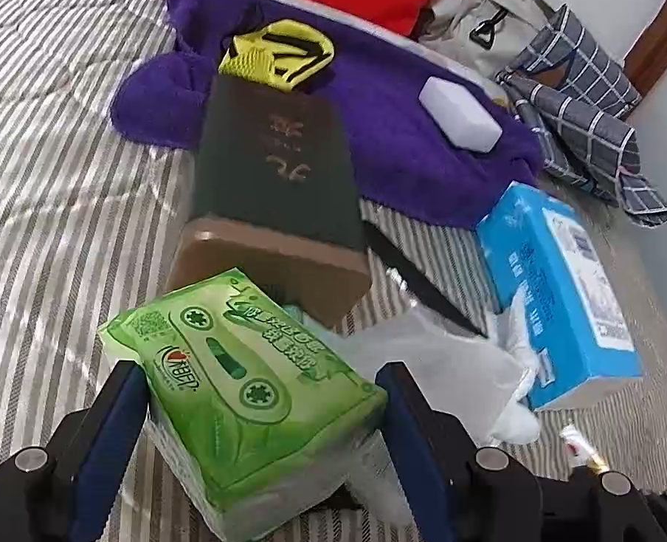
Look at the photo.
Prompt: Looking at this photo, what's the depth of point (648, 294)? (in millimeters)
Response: 514 mm

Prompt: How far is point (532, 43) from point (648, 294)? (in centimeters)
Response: 36.2 cm

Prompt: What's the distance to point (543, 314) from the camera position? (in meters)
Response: 0.278 m

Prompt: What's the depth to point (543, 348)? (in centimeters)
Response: 27.3 cm

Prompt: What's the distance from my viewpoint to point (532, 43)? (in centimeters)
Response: 49.2 cm

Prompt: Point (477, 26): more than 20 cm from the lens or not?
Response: Yes

